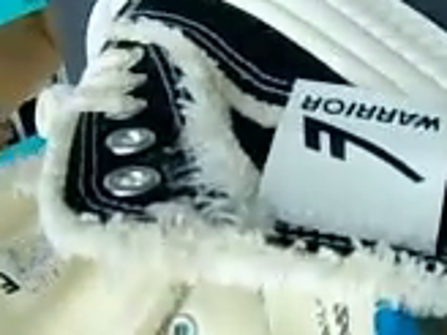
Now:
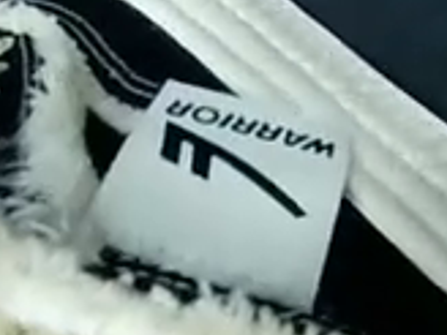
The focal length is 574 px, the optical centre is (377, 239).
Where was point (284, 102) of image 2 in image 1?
[391, 85]
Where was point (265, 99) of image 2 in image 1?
[375, 84]
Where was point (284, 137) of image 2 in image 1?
[399, 118]
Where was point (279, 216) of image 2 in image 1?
[403, 183]
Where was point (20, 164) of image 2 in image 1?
[191, 166]
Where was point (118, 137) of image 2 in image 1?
[265, 132]
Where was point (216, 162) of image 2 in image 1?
[349, 145]
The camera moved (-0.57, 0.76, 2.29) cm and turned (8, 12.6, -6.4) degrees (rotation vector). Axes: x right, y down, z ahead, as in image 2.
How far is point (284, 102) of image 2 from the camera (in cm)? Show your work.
In image 1: (391, 85)
Lens distortion: small
Without the rotation = (391, 85) rotated by (-8, -12.6, 6.4) degrees = (277, 162)
Disparity in y = 162 − 102 = 60 px
Pixels from centre = 162 − 239 = -77 px
Depth = (focal length × move down − pixels from centre × move ahead) / disparity = (574 × 0.76 − (-77) × 2.29) / 60 = (436.24 − (-176.33)) / 60 = 612.57 / 60 = 10.2 cm
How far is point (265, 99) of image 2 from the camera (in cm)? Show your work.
In image 1: (375, 84)
Lens distortion: too large to triangulate
Depth by eye ≈ 9.9 cm
